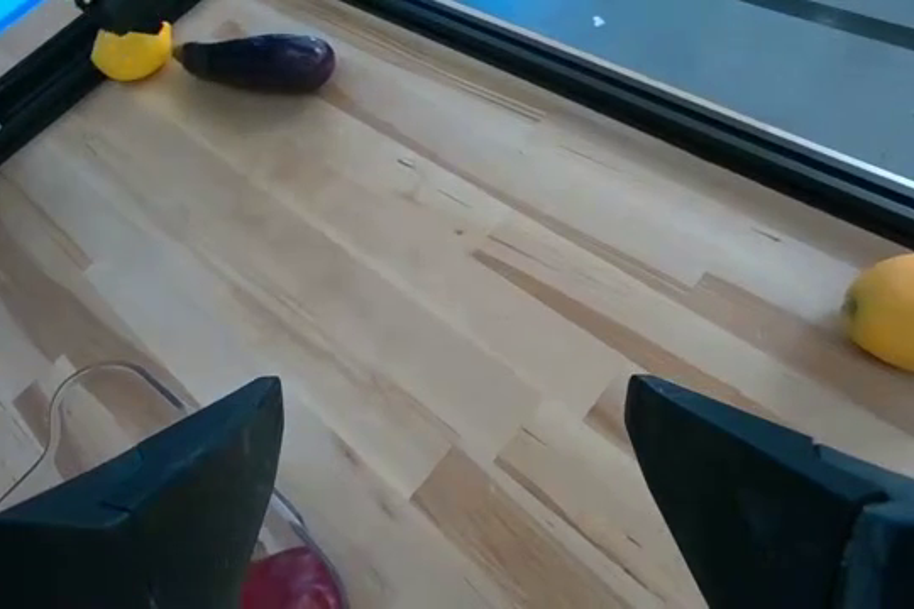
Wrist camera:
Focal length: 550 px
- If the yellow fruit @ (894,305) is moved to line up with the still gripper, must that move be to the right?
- no
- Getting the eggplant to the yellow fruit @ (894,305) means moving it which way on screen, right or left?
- right
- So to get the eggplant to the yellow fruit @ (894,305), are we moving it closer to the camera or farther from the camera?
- closer
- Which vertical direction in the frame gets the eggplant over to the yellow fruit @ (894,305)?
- down
